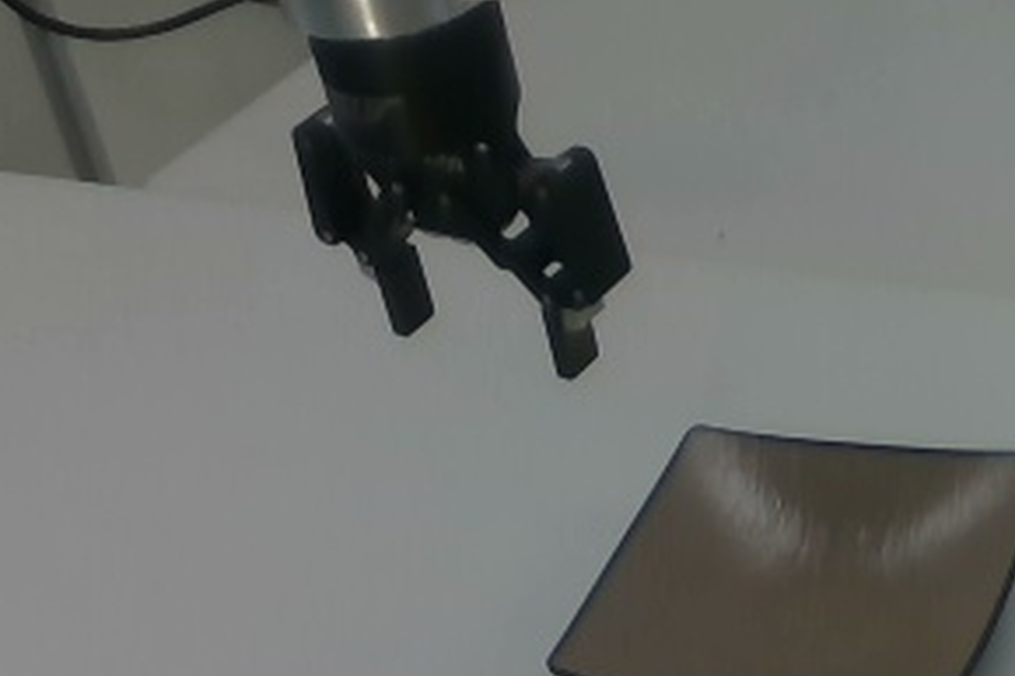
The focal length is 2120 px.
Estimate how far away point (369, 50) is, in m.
0.807
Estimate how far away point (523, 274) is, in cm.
86.4
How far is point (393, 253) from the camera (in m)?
0.920
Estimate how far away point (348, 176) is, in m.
0.907
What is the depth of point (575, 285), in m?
0.850
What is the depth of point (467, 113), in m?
0.821
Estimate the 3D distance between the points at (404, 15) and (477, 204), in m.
0.097
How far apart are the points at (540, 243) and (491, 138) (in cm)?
5.2
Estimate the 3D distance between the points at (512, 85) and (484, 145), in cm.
2.8
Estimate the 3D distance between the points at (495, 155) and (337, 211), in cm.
10.7
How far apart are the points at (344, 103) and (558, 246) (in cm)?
9.9
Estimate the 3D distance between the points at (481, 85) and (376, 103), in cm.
4.1
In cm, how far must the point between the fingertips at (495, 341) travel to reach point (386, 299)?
5.1
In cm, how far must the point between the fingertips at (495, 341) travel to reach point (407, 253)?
5.5
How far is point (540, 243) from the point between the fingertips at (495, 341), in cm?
7.4
